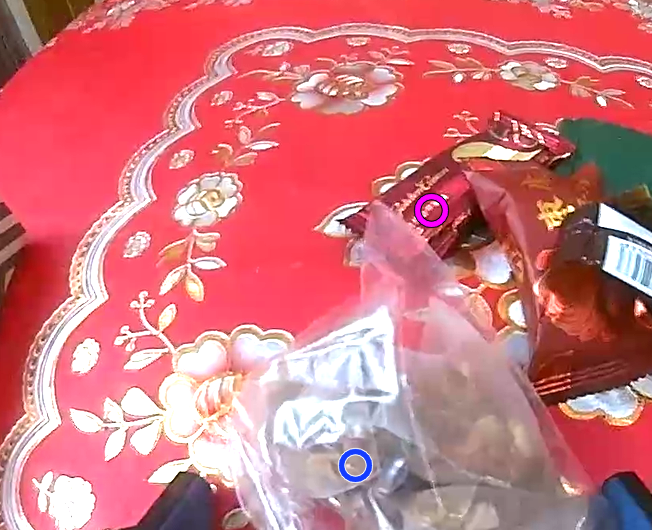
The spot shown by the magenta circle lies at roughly 148 millimetres from the camera.
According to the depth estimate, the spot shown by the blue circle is 82 millimetres from the camera.
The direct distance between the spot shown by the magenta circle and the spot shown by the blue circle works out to 89 millimetres.
